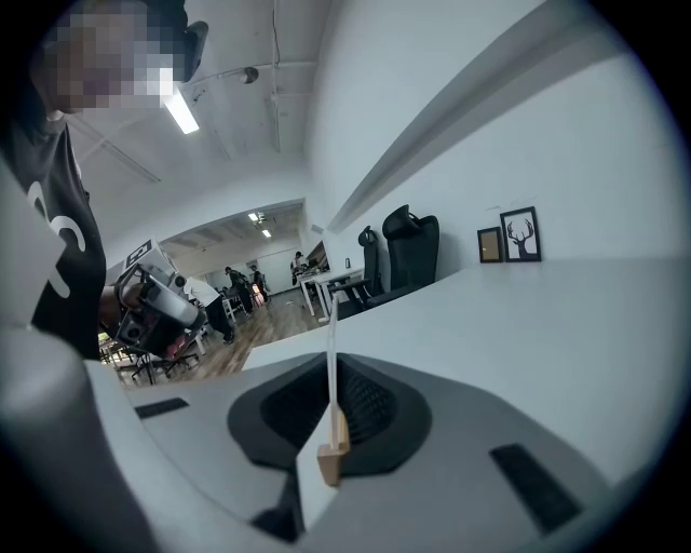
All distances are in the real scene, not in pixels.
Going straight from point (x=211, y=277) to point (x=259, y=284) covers 163 cm.
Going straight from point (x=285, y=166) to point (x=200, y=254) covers 403 cm.
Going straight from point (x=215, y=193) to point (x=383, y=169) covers 264 cm.
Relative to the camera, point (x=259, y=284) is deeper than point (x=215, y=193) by 250 cm.
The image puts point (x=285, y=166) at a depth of 240 cm.
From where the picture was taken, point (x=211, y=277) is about 428 cm away.
